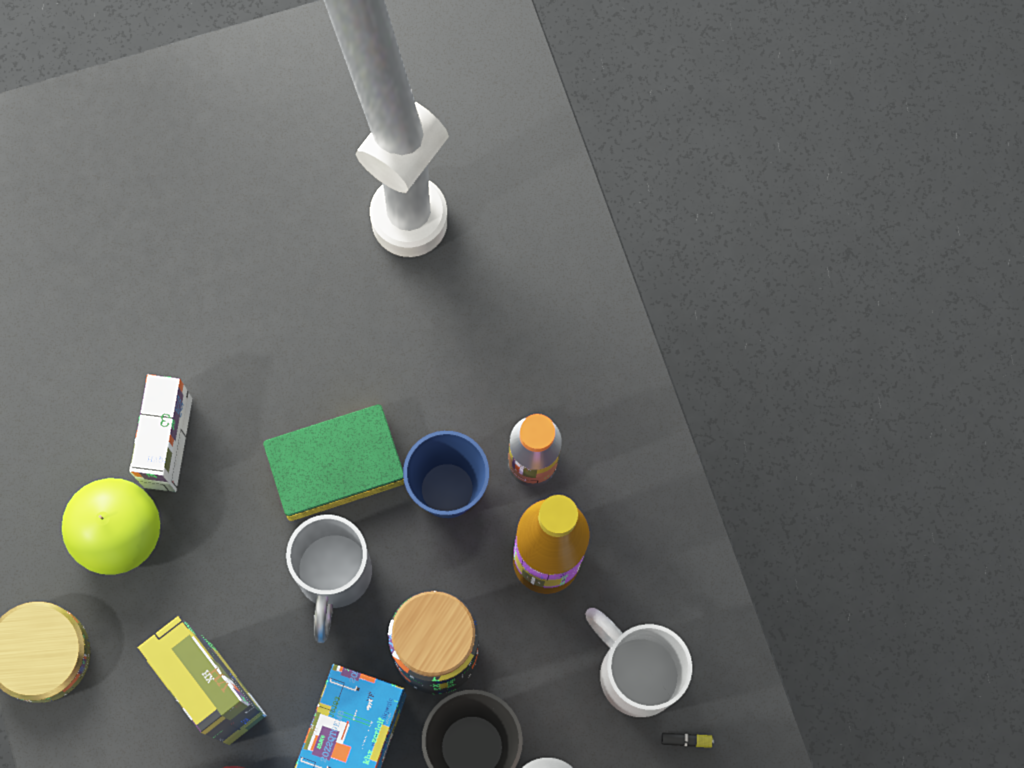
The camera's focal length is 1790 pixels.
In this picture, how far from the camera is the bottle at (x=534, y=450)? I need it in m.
1.52 meters

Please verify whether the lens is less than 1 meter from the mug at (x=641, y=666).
no

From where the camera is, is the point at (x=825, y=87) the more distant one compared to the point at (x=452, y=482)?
yes

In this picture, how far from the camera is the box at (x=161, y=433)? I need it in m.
1.56 meters

